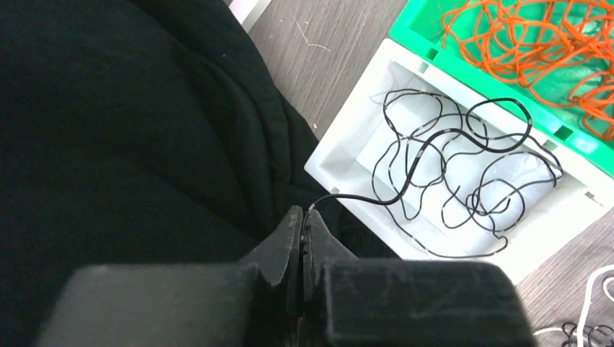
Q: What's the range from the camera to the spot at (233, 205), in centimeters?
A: 28.0 cm
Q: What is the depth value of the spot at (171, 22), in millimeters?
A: 243 mm
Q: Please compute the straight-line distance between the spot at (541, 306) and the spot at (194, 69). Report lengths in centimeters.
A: 34.7 cm
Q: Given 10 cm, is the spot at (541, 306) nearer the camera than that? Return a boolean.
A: false
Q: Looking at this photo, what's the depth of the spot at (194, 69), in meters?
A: 0.260 m
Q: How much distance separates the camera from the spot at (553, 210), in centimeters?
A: 21.2 cm
